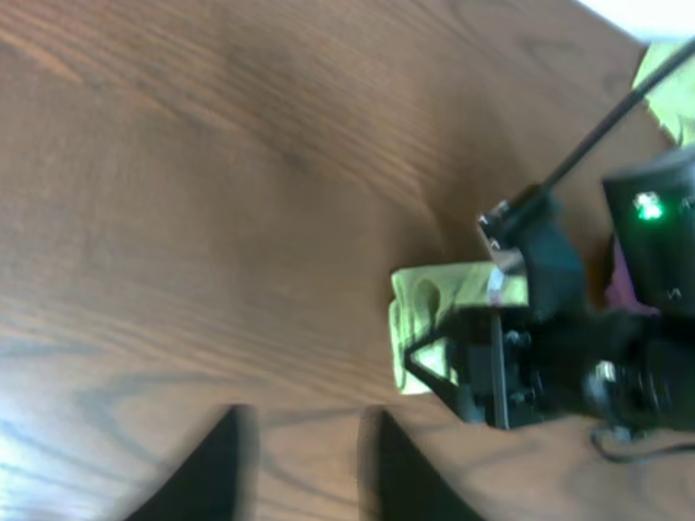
<question>What's the distance from my viewpoint to point (292, 24) in centimeters? Number only.</question>
<answer>41.7</answer>
<question>From where the camera stands, is point (512, 383) or point (111, 267) closer?</question>
<answer>point (512, 383)</answer>
<question>how far is point (512, 383) from point (437, 310) in real life
(Unit: centimeters) Number only.</question>
<answer>17.1</answer>
<question>Camera distance of point (292, 313) in centimeters? Number only.</question>
<answer>37.6</answer>
<question>How far back from the lens is point (379, 40) in centimeters? Number only.</question>
<answer>45.9</answer>
